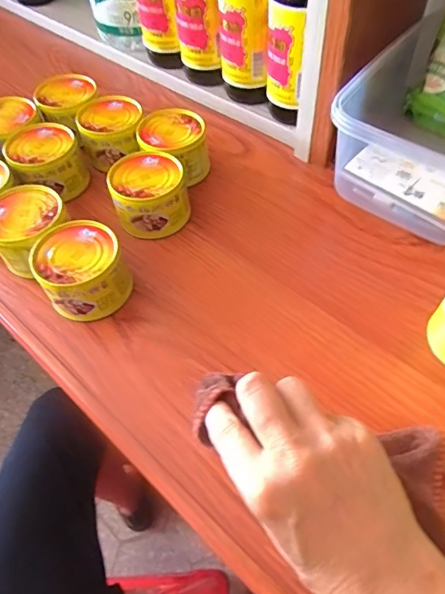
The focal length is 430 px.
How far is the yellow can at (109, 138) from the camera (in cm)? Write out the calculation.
Edges: (106, 95), (106, 172)
True span: about 8.6 cm
Span in the image = 172 - 95 = 77 px
Distance from the camera = focal length * true span / span in the image = 430 * 8.6 / 77 = 48.0 cm
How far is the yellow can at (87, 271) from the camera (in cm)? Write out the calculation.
Edges: (61, 224), (101, 319)
True span: about 8.9 cm
Span in the image = sqrt((101 - 61)^2 + (319 - 224)^2) = 103 px
Distance from the camera = focal length * true span / span in the image = 430 * 8.9 / 103 = 37.2 cm
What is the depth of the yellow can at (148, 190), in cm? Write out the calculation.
Edges: (148, 151), (148, 239)
True span: about 8.6 cm
Span in the image = 239 - 151 = 88 px
Distance from the camera = focal length * true span / span in the image = 430 * 8.6 / 88 = 42.0 cm
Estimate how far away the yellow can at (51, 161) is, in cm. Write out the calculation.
Edges: (5, 161), (85, 161)
True span: about 8.5 cm
Span in the image = 85 - 5 = 80 px
Distance from the camera = focal length * true span / span in the image = 430 * 8.5 / 80 = 45.7 cm
